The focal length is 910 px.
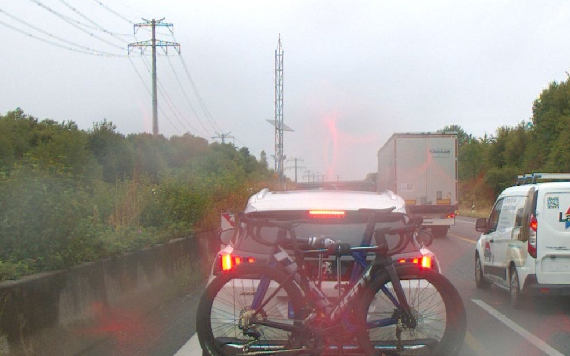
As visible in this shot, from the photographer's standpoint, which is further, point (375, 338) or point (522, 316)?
point (522, 316)

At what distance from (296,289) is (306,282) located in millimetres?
271

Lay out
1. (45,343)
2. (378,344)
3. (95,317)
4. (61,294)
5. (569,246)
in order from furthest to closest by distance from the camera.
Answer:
(569,246) > (95,317) > (61,294) > (45,343) > (378,344)

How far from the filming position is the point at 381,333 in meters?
6.03

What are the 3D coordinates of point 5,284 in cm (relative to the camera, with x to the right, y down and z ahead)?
(-219, 80, 732)

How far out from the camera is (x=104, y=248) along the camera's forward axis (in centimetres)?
1030

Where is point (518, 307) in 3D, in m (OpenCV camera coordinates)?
(3.31, 1.75, 12.74)

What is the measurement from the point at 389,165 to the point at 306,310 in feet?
113

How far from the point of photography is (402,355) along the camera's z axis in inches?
237

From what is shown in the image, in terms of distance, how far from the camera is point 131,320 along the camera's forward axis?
10.4 meters

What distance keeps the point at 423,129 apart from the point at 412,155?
1109 mm

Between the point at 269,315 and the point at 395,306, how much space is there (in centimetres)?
99

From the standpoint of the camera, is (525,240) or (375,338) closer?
(375,338)

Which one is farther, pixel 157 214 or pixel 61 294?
pixel 157 214

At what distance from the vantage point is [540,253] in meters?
12.0

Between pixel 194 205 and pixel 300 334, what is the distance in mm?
12234

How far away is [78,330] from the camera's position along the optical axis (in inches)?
353

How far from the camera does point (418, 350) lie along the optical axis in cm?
546

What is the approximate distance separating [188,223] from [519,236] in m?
6.87

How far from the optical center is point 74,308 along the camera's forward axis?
9016 millimetres

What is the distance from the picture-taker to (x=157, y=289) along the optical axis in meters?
12.9

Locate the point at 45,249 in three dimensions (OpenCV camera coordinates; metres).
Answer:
(-2.30, 0.66, 8.97)

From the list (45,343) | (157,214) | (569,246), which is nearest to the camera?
(45,343)
